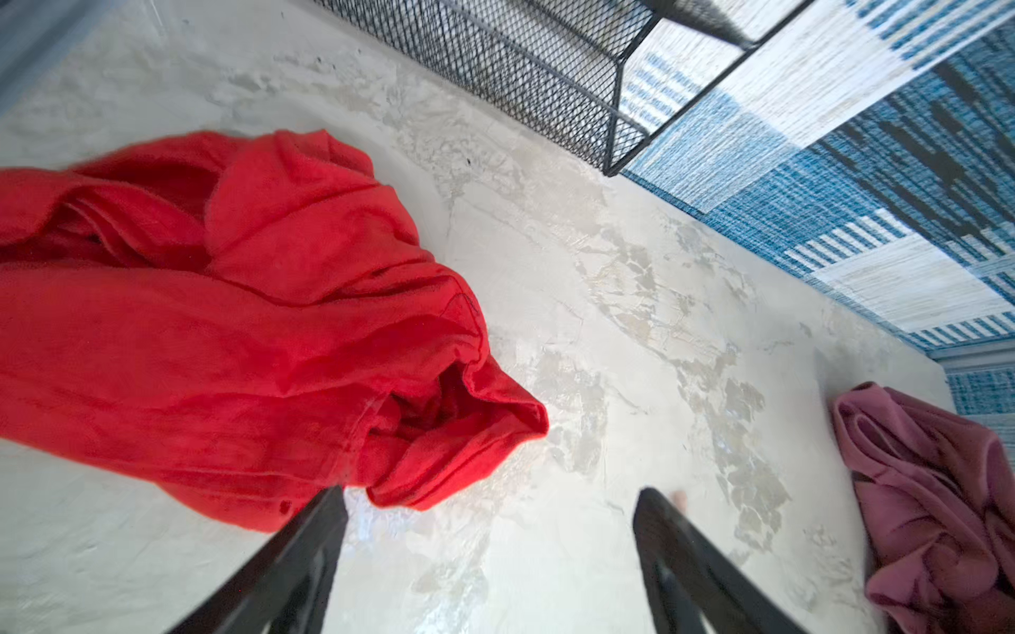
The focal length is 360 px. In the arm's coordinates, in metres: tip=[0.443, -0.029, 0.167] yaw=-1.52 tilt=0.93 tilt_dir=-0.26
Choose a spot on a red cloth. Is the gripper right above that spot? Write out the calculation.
Red cloth: at (247, 329)
Spot straight below the gripper: (419, 494)
Offset right in the picture ≈ -0.080 m
Offset up in the picture ≈ 0.062 m
Picture right, in the arm's axes = (cos(yaw), sin(yaw)) = (cos(-1.52), sin(-1.52)) = (0.051, -0.999)
Picture up, in the arm's axes = (-sin(yaw), cos(yaw)) = (0.999, 0.051)
Move = offset right · picture right + offset up · picture up = -0.080 · (0.051, -0.999) + 0.062 · (0.999, 0.051) = (0.058, 0.083) m
Goal = tip + move = (0.443, -0.029) + (0.058, 0.083) = (0.501, 0.054) m
Length of the move = √(0.058² + 0.083²) = 0.101 m
Lined up (within 0.02 m)? 0.101 ≥ 0.02, so no
